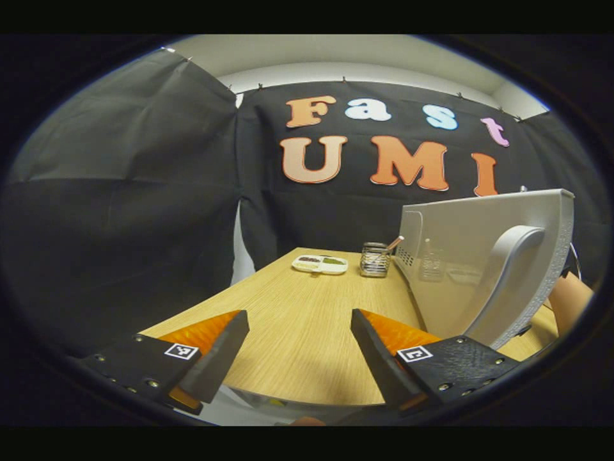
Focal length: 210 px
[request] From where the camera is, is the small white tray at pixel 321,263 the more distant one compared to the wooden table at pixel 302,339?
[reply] yes
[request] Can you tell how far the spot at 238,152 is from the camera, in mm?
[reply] about 1016 mm
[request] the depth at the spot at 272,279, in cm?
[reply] about 48.8 cm
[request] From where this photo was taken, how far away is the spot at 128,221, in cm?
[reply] about 47.6 cm
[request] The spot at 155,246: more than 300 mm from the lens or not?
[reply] yes
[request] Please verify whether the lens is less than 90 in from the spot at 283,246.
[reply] yes
